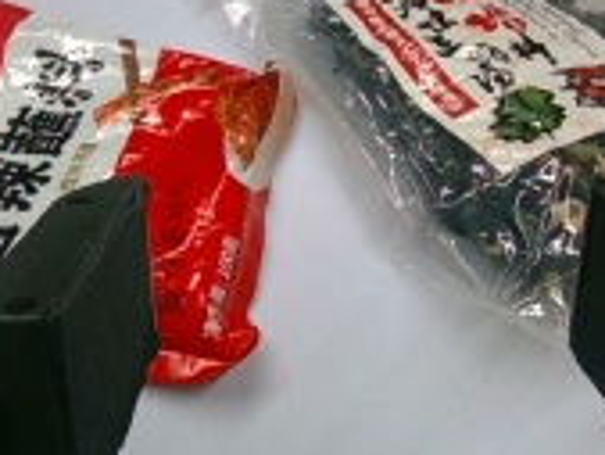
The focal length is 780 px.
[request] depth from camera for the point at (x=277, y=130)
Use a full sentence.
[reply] Along the camera's viewing axis, the point at (x=277, y=130) is 12 in out.
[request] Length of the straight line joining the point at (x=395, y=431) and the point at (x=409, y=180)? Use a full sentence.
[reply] A straight line from the point at (x=395, y=431) to the point at (x=409, y=180) would be 4 in long.
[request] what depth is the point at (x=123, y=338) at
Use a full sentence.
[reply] The depth of the point at (x=123, y=338) is 4 in.
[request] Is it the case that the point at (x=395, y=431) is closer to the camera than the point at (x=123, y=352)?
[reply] nope
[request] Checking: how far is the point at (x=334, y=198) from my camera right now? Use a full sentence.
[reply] The point at (x=334, y=198) sits 12 in from the camera.
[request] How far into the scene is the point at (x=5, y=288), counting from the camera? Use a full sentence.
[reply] The photo places the point at (x=5, y=288) at a depth of 3 in.
